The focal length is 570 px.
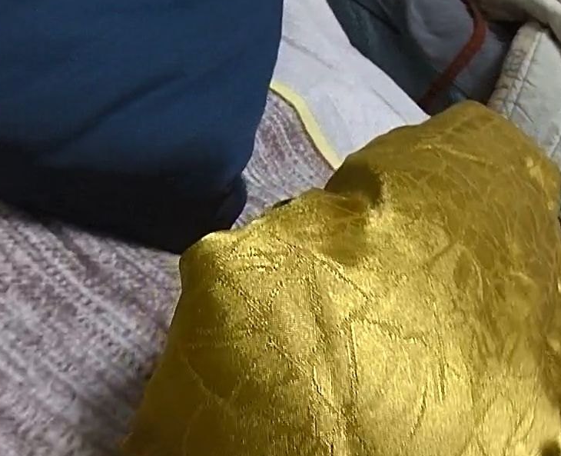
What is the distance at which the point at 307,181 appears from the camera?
280 mm

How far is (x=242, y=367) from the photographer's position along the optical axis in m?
0.100

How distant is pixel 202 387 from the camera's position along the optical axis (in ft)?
0.334

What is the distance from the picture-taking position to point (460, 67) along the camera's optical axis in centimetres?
73.4

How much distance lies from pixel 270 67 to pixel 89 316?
0.127 metres

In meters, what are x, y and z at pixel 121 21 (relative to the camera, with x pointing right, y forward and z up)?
(-0.059, 0.196, 0.076)

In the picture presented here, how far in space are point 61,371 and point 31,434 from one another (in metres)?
0.022

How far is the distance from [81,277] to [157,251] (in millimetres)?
31

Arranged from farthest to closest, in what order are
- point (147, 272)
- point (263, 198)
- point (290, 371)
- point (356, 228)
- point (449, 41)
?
point (449, 41), point (263, 198), point (147, 272), point (356, 228), point (290, 371)

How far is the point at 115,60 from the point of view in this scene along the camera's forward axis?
0.187 m

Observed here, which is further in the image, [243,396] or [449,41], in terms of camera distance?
[449,41]

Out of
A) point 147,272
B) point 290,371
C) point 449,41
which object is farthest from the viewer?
point 449,41

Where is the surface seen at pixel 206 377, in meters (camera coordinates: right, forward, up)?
(-0.014, 0.102, -0.027)

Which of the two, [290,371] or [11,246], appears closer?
[290,371]

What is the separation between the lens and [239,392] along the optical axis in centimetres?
9.9

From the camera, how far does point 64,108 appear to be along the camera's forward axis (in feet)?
0.559

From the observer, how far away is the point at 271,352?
3.91 inches

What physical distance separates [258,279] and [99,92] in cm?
10.8

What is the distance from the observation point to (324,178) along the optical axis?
0.290 meters

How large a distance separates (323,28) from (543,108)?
35.3cm

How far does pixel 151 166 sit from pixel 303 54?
0.684ft

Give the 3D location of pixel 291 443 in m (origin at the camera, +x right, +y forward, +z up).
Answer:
(0.001, 0.094, -0.037)

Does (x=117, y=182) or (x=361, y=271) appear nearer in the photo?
(x=361, y=271)
